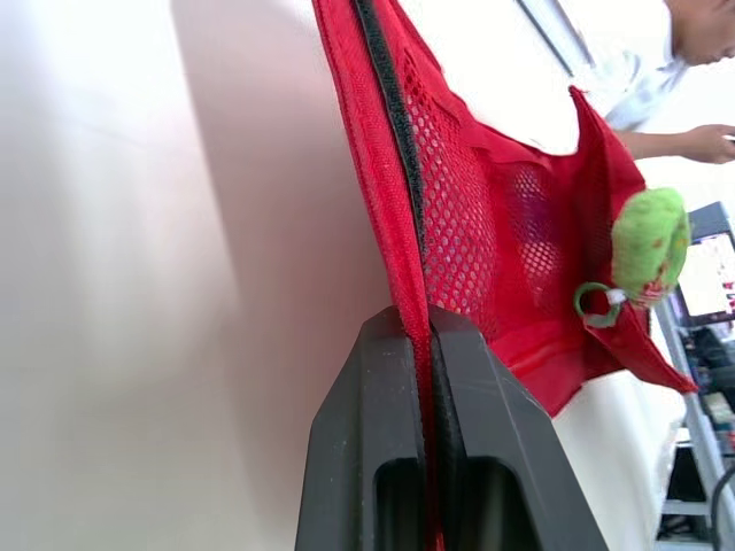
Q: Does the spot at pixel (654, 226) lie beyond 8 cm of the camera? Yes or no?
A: yes
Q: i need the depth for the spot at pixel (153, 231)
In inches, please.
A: 3.7 in
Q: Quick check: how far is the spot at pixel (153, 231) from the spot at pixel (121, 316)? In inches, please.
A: 0.8 in
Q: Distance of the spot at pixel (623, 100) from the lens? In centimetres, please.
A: 101.6 cm
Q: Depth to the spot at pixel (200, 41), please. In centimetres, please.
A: 11.8 cm
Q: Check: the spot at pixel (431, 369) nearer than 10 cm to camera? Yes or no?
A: yes
